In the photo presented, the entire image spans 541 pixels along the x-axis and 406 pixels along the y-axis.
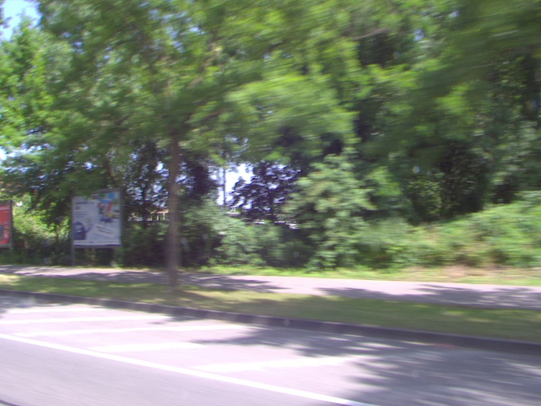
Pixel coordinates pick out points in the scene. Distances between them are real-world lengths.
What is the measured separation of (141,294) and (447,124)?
755 centimetres

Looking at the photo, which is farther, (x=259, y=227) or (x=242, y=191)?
(x=242, y=191)

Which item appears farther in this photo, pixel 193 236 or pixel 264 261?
pixel 193 236

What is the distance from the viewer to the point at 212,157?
16.7 metres

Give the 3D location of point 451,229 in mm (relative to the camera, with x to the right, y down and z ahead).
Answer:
(6139, 884, 15377)

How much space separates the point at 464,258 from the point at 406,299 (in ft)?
16.0

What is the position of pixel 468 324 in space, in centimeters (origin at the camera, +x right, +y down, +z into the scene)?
(316, 189, 715)

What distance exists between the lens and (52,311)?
355 inches

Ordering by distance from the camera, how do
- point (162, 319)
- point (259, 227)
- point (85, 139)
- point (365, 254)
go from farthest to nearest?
point (259, 227)
point (365, 254)
point (85, 139)
point (162, 319)

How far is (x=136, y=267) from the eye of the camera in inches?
729

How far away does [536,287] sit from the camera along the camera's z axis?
36.1 feet

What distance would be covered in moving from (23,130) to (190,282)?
8101 millimetres

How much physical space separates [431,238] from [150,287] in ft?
31.4

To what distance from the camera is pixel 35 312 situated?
8.80m

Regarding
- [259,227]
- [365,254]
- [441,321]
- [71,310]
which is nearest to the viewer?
[441,321]

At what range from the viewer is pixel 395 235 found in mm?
14318

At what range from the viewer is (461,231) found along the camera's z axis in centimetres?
1518

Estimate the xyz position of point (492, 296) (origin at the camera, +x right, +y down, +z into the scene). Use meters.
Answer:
(4.87, 2.00, 9.89)

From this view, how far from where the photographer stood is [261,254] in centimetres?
1653

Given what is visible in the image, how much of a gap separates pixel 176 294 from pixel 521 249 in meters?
9.61

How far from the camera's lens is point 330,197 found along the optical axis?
50.3ft

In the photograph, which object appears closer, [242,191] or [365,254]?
[365,254]

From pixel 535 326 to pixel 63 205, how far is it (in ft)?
74.4
